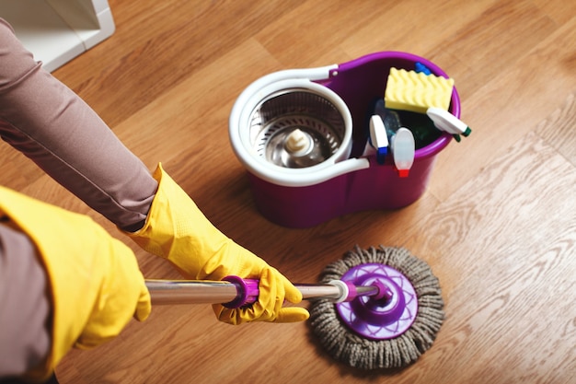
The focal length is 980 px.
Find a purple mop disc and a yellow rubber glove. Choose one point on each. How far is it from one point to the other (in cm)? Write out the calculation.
Purple mop disc: at (379, 308), depth ≈ 180.1 cm
Yellow rubber glove: at (213, 256), depth ≈ 152.9 cm
Difference in the image plane ≈ 30.7 cm
Depth difference = 180.1 - 152.9 = 27.2 cm
Straight-line distance = √(difference in the image plane² + depth difference²) = √(30.7² + 27.2²) = 41.0 cm
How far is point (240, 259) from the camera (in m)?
1.552
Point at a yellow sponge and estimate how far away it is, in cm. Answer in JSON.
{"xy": [417, 91], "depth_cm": 173.8}
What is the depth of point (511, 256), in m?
1.877
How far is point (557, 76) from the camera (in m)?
2.030
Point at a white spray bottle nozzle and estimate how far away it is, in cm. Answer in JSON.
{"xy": [403, 151], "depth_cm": 166.7}
